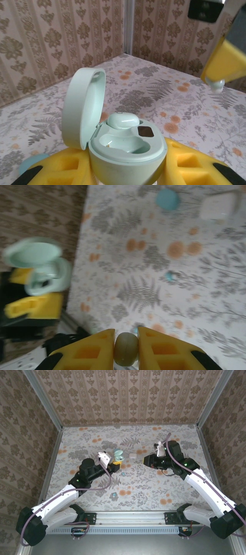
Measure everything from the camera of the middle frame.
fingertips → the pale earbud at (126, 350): 1.3 centimeters
